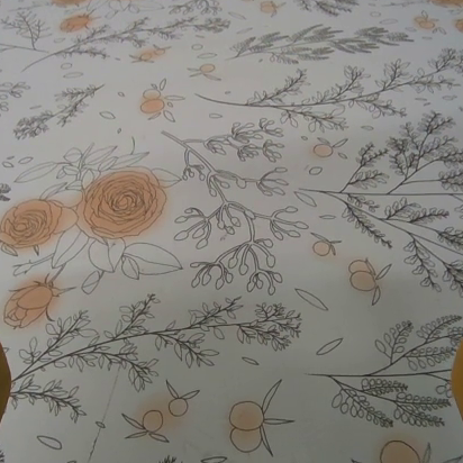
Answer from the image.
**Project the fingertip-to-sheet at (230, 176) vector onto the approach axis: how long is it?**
12.0 cm

